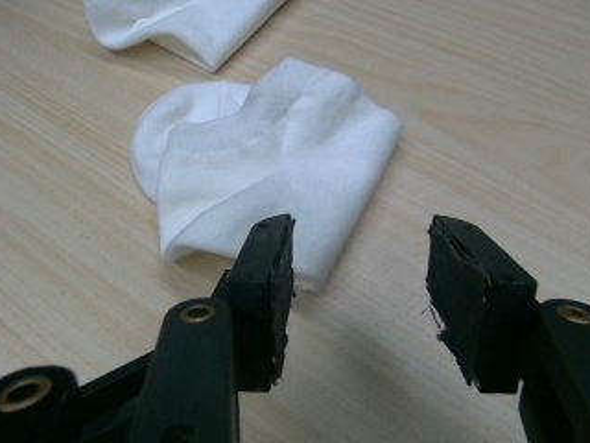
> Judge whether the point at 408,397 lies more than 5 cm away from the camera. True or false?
True.
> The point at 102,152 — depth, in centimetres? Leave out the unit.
17.2
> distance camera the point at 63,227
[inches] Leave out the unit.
6.0
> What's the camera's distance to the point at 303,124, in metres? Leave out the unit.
0.149
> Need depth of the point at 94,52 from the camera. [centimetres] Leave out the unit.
20.7
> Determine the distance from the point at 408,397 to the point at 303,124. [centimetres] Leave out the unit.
9.9
